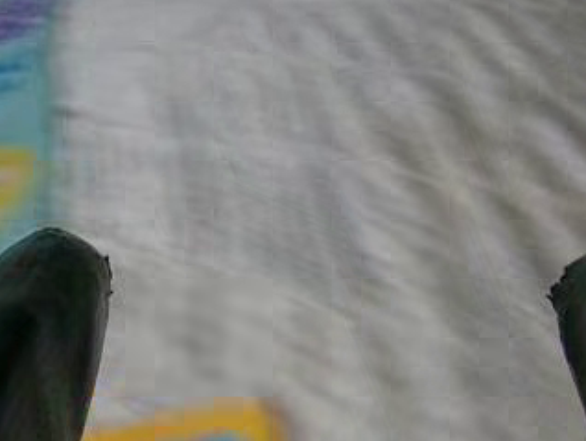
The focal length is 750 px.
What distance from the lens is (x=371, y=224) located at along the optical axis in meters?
0.37

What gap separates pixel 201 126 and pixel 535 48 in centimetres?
21.2

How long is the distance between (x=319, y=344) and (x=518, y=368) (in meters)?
0.08

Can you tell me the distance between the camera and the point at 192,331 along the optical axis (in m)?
0.33

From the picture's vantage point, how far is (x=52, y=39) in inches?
25.74

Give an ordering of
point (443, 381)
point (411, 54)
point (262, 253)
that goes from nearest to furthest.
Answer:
point (443, 381), point (262, 253), point (411, 54)

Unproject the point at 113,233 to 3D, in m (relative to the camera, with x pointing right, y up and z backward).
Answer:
(-0.099, -0.008, -0.409)

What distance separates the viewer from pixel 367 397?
0.938ft

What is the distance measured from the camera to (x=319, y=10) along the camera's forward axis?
0.58 meters

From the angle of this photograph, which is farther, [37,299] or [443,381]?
[443,381]

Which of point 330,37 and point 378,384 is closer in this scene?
point 378,384

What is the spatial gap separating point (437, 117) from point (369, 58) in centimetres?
9.3

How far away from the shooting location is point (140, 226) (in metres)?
0.41

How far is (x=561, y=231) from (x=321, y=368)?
125 millimetres

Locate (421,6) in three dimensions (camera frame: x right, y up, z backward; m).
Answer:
(0.092, 0.153, -0.544)

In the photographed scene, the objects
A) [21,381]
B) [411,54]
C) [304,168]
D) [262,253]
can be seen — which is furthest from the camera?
[411,54]

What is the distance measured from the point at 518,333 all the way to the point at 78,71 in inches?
16.72

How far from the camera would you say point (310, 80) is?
494mm

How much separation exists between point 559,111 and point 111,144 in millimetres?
273

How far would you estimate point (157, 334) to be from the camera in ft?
1.10

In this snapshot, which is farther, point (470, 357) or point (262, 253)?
point (262, 253)

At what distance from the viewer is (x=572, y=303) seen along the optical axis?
0.10 metres

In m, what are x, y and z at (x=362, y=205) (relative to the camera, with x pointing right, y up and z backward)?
(0.035, 0.007, -0.379)
